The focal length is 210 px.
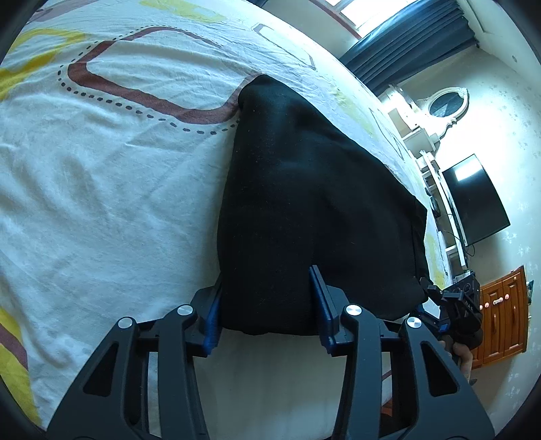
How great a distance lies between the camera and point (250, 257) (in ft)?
0.328

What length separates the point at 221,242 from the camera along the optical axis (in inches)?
4.21

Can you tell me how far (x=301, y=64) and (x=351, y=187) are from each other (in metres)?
0.441

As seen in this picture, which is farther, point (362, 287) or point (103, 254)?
point (362, 287)

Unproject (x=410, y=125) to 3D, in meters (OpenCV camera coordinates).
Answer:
(1.609, -1.072, 1.817)

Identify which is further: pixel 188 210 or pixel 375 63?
pixel 375 63

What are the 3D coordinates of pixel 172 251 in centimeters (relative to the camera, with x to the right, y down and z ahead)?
(-5.5, 1.8, 10.9)

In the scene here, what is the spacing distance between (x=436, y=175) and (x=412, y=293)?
212.8 centimetres

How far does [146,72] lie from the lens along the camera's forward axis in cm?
14.0

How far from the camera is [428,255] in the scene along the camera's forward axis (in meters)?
0.445

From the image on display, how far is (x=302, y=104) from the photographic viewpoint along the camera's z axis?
0.189 metres

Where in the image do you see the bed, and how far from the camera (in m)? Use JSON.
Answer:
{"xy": [101, 186], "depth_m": 0.093}

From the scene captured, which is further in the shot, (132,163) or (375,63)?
(375,63)

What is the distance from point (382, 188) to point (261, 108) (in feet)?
0.541

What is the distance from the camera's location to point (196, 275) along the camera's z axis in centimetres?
11.2

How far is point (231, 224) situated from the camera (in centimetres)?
10.7

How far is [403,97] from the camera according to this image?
2018 mm

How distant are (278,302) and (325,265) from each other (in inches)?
2.27
